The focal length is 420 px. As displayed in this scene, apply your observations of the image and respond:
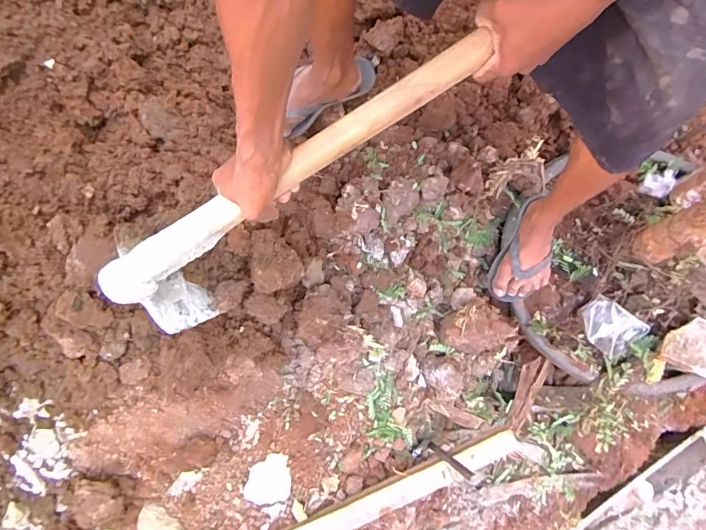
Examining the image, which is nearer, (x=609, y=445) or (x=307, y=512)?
(x=307, y=512)

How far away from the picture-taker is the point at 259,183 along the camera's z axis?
0.43 m

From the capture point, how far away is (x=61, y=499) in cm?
70.8

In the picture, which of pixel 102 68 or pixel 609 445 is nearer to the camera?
pixel 102 68

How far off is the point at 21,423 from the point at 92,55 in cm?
61.0

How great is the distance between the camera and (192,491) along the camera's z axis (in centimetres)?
75.3

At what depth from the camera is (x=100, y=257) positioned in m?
0.65

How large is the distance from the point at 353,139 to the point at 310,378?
51.9 centimetres

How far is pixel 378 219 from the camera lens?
0.83 meters

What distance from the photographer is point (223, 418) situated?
77.1cm

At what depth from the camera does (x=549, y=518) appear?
3.348 feet

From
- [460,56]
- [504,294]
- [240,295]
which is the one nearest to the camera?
[460,56]

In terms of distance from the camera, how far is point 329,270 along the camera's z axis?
0.83 meters

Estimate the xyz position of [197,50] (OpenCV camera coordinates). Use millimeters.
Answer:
(-308, -426, 837)

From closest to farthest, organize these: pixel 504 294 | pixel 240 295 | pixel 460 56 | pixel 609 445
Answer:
pixel 460 56 → pixel 240 295 → pixel 504 294 → pixel 609 445

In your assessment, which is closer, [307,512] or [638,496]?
[307,512]

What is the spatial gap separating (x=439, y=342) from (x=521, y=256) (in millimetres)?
236

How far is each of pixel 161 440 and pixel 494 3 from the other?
2.598 ft

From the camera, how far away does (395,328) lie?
82.8 cm

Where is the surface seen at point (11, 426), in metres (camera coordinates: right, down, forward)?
(-0.552, 0.261, 0.682)

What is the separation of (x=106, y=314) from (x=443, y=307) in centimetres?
62.6

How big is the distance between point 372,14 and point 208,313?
2.258ft

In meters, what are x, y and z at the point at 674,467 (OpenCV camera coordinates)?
(0.901, 0.567, 1.181)
